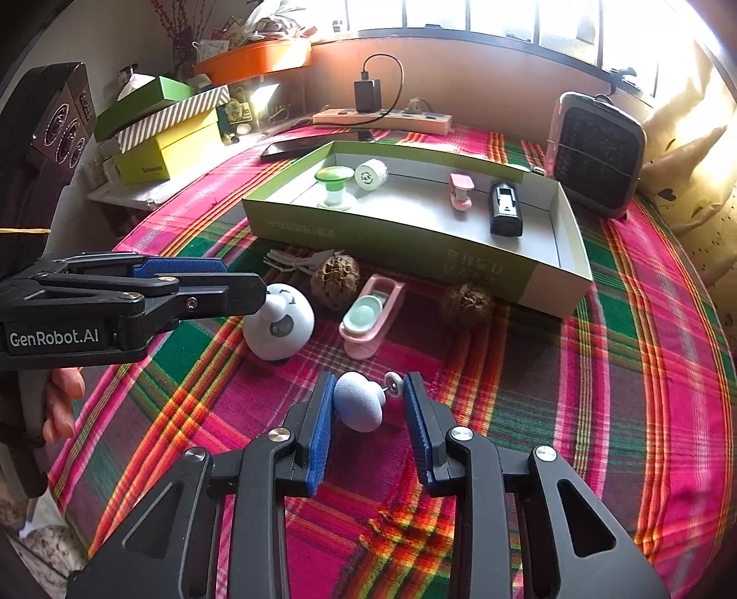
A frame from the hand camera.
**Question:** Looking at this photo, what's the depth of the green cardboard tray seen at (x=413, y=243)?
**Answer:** About 0.158 m.

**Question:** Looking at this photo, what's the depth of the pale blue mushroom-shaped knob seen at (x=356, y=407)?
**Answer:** About 0.104 m.

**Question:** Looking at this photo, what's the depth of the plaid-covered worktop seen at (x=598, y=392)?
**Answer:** About 0.116 m.

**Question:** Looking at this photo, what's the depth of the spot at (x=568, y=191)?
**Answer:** About 0.245 m.

